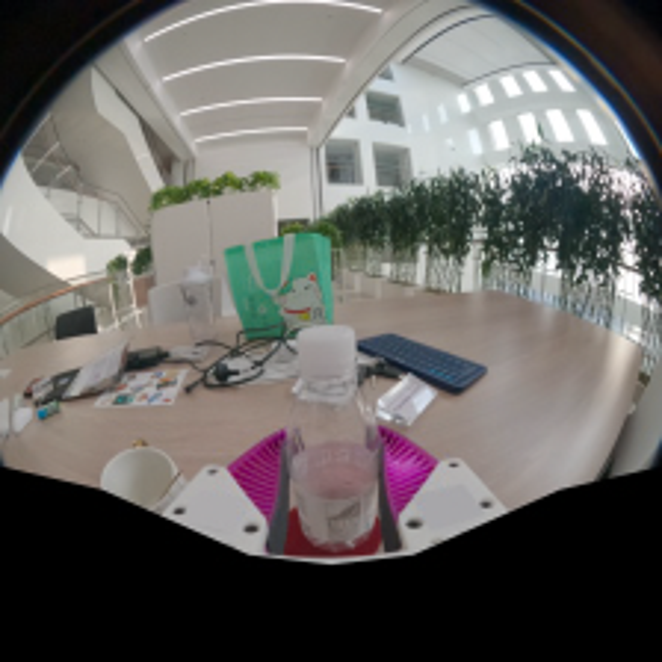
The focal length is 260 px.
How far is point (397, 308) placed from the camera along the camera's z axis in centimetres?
91.7

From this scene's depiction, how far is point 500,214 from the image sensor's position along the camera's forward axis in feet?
6.178

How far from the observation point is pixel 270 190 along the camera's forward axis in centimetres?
258.3

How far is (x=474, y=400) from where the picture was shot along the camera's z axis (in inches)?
12.95

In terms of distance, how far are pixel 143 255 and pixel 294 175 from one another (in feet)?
18.900

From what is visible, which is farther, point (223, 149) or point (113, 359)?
point (223, 149)

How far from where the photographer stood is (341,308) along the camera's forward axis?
949mm

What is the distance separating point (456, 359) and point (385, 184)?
711.8 centimetres

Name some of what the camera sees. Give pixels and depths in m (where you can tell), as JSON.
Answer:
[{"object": "tabletop", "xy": [533, 385], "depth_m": 0.331}, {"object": "white cup", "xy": [140, 471], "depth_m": 0.149}, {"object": "green bag", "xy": [279, 285], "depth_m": 0.605}, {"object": "clear plastic water bottle", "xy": [332, 444]}]

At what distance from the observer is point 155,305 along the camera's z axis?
3.102 ft

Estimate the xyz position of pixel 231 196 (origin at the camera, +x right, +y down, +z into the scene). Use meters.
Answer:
(-1.133, -1.497, 2.470)

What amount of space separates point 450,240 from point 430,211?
484 mm

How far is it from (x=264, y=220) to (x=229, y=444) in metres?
2.829

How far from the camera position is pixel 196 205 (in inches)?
93.51

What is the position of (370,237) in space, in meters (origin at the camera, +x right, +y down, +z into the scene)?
(0.625, -1.500, 4.016)

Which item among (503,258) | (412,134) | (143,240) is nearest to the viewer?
(503,258)

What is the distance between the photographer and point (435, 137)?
4.877 metres

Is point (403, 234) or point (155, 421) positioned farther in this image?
point (403, 234)
